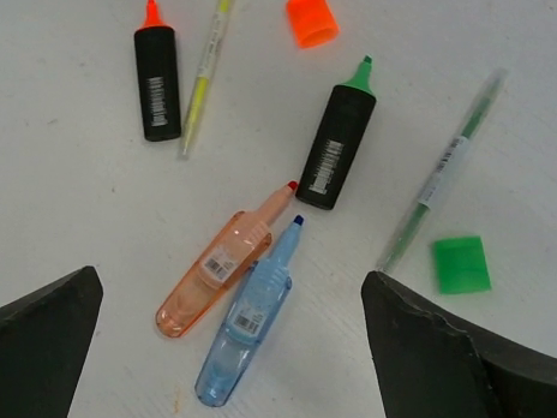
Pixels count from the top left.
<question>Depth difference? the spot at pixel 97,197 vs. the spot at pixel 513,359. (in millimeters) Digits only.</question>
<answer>211</answer>
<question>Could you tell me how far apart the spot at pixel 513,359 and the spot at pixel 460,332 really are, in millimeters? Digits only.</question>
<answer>15</answer>
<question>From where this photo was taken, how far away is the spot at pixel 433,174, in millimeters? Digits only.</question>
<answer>284</answer>
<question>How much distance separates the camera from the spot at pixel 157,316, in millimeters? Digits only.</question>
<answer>265</answer>
